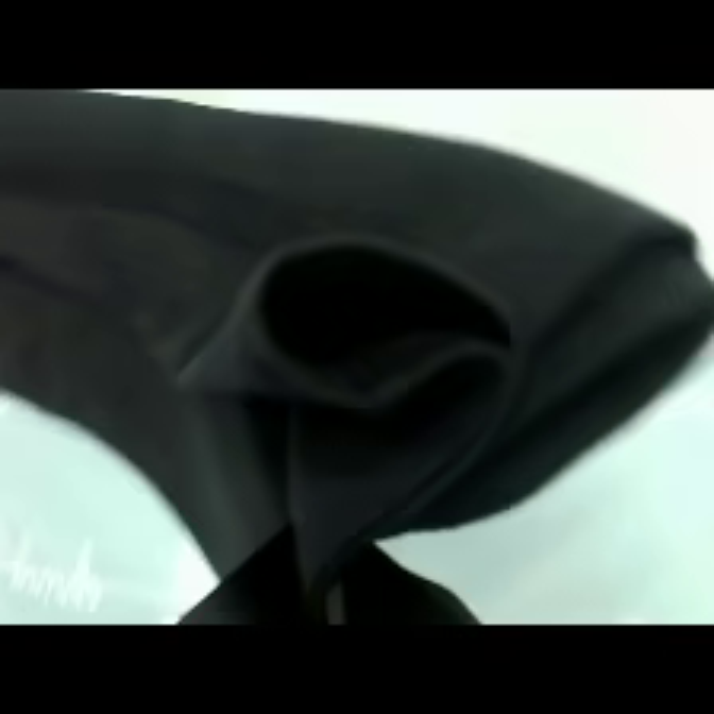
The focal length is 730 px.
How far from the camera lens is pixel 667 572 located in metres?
0.259

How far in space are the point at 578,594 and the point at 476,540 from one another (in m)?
0.043

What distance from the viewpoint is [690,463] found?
0.812 ft

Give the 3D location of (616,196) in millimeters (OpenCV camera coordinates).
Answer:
(102, -67, 243)

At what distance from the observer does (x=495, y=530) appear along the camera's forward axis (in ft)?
0.963

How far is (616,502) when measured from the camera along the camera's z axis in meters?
0.264

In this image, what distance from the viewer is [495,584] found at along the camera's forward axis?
29.8cm

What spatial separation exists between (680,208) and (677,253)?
0.014 m

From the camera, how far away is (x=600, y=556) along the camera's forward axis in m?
0.272

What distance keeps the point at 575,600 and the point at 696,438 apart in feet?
0.261

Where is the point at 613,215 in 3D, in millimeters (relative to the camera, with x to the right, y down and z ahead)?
(101, -61, 244)

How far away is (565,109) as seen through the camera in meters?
0.247

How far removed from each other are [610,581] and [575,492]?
0.117 ft

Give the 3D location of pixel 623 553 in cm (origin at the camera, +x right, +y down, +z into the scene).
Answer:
(11.4, 5.7, 26.7)

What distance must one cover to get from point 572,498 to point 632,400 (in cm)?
4.4

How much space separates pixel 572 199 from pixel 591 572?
0.137 m

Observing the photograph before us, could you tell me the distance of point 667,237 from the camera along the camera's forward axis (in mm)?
237

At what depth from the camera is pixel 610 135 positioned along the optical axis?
0.788 feet
